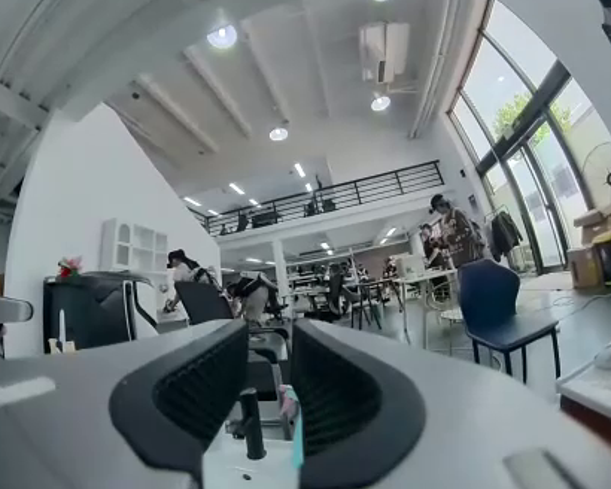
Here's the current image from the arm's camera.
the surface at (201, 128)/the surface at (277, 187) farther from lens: The surface at (277, 187)
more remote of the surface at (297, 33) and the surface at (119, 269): The surface at (297, 33)
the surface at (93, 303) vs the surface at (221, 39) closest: The surface at (93, 303)
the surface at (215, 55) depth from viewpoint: 350 cm
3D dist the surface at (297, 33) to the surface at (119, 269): 510 cm
